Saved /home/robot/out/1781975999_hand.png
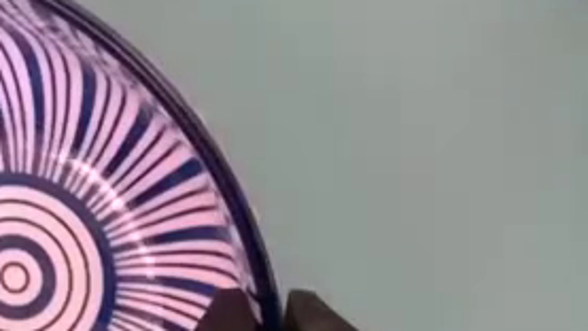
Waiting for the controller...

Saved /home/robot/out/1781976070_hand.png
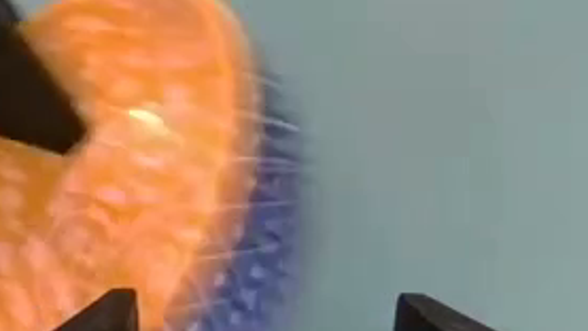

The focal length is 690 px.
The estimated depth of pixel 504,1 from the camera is 23.5 cm.
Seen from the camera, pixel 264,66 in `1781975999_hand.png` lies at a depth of 28.1 cm.
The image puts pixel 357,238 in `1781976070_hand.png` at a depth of 23.0 cm.
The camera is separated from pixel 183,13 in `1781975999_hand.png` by 29.8 cm.
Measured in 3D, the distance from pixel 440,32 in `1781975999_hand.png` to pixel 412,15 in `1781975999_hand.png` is 1.3 cm.
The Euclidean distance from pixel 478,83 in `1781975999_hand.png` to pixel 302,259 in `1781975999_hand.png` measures 9.2 cm.
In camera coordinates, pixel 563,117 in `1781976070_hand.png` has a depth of 22.1 cm.
